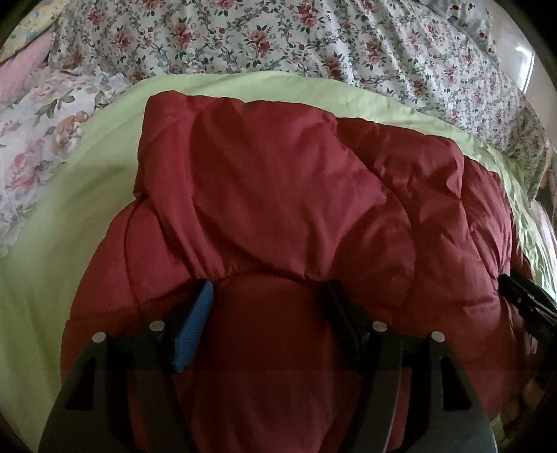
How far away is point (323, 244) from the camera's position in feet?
0.327

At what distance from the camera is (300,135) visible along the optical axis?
11.9 cm

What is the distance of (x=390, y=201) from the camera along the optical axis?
0.391 feet

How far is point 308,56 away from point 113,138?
0.367 m

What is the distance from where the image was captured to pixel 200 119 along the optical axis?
4.75 inches

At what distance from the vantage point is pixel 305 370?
71 millimetres

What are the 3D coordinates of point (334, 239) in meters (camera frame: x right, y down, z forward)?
(0.033, 0.006, 0.104)

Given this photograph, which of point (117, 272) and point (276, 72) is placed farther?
point (276, 72)

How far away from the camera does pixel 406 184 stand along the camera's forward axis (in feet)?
0.410

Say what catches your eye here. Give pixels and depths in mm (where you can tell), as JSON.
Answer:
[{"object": "dark red quilted jacket", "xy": [279, 195], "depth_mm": 102}, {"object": "light green sheet", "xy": [70, 216]}]

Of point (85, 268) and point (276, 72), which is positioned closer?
point (85, 268)

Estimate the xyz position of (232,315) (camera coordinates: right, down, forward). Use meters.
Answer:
(-0.016, 0.039, 0.088)

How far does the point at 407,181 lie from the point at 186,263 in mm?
147

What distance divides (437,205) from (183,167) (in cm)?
16.1

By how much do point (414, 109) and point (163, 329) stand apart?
0.578 m

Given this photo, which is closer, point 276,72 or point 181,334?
point 181,334

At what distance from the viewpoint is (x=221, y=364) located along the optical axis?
76 mm

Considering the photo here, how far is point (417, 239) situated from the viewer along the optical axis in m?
0.106
